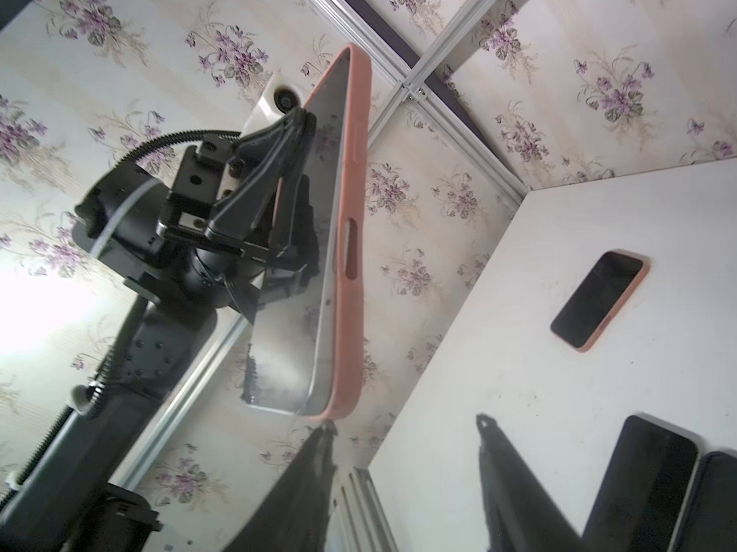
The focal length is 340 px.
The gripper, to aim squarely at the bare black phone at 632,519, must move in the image down.
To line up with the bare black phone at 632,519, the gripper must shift right.
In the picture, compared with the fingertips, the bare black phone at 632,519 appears lower.
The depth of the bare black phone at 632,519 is 32.2 centimeters.
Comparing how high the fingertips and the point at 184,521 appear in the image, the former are higher.
